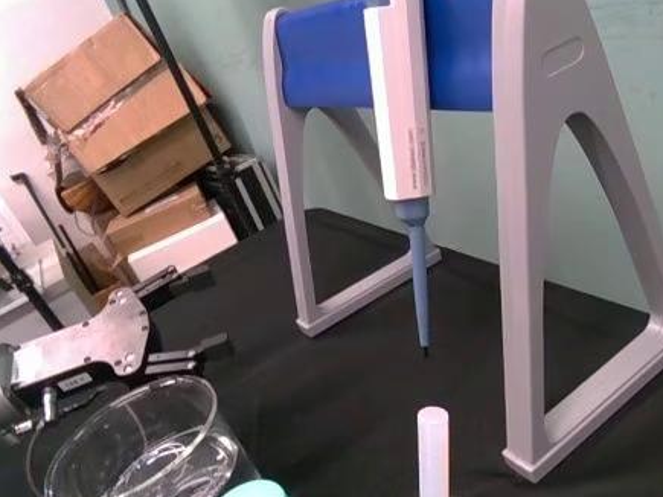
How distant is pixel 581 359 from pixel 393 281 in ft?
0.732

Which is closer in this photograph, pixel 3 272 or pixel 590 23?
pixel 590 23

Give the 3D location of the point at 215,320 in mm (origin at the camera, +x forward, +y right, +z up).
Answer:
(681, -127, -82)

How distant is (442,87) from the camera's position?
1.073 feet

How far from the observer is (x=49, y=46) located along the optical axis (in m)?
2.424

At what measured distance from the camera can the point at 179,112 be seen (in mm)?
1797

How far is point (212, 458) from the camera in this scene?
30.3 centimetres

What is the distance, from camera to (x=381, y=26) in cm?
31.4

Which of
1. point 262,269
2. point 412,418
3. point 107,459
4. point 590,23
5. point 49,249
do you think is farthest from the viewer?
point 49,249

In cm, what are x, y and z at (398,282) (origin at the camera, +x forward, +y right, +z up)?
(59.8, 6.8, -3.5)

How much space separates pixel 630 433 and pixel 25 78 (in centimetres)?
256.7

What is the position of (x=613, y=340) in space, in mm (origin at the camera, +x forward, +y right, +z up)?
(413, 205, -67)

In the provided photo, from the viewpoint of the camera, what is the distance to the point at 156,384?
356mm

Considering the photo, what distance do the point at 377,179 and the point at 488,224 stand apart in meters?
0.496

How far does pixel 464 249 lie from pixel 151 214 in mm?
1027

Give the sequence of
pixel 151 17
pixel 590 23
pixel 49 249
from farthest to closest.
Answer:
pixel 49 249, pixel 151 17, pixel 590 23

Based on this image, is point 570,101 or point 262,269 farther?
point 262,269

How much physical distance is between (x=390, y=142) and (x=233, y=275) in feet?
1.581

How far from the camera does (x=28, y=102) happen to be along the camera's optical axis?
172.4 centimetres

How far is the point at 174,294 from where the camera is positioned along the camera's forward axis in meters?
0.483

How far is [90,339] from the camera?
43.8 cm

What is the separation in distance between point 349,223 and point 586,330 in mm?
409

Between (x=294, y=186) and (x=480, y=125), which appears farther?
(x=480, y=125)
